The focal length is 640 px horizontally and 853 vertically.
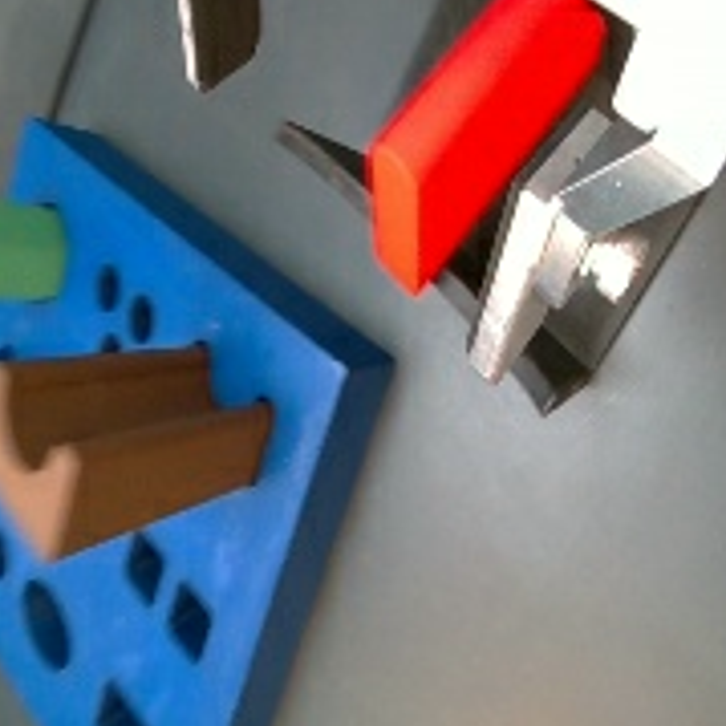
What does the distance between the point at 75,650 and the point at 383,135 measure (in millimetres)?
275

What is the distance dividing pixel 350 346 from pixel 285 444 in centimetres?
4.3

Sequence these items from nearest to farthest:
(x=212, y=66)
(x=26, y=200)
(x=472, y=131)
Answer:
(x=212, y=66), (x=472, y=131), (x=26, y=200)

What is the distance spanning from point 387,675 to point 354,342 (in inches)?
4.67

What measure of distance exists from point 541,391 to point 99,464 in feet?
0.441

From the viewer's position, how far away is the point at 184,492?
0.764 ft

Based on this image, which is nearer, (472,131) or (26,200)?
(472,131)

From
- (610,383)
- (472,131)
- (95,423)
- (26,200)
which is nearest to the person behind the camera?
(472,131)

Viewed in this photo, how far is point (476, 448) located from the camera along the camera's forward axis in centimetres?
28.1

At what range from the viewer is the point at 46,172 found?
33.0cm

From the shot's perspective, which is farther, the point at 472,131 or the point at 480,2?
the point at 480,2

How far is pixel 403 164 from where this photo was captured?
176mm

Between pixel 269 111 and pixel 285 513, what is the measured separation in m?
0.155

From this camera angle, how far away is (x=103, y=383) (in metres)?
0.230

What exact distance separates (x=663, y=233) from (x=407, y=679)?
0.180 meters

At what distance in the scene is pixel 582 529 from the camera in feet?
0.862

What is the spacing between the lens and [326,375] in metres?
0.255

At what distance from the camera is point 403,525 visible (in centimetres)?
29.7

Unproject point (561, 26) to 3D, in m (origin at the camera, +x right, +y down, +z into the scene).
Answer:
(0.061, -0.078, 0.197)

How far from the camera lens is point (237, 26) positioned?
160mm

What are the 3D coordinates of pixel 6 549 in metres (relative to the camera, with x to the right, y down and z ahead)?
(-0.220, 0.087, 0.377)

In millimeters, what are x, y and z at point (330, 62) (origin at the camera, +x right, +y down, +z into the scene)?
(-16, -110, 304)

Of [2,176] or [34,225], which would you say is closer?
[34,225]
